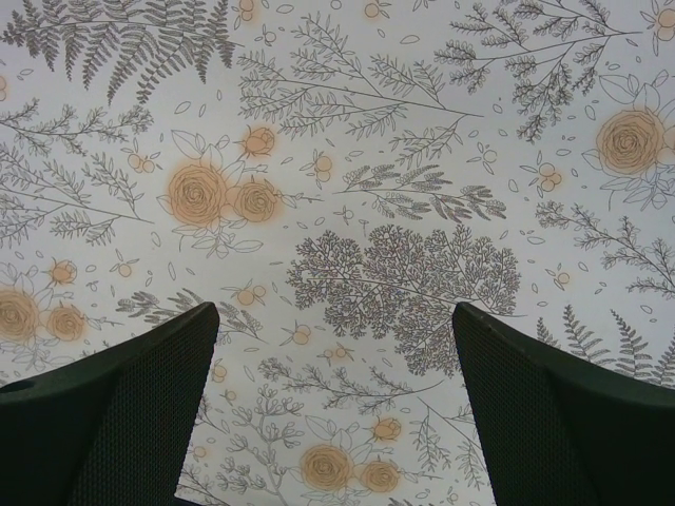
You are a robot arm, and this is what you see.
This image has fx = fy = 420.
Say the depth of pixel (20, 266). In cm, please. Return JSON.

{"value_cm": 29.9}

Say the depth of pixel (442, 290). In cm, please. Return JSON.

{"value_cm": 28.0}

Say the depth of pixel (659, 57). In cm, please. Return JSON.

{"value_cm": 24.6}

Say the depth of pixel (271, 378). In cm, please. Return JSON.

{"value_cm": 30.0}

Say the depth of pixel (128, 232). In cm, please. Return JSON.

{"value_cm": 28.9}

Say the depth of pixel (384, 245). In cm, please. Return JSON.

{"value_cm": 27.7}

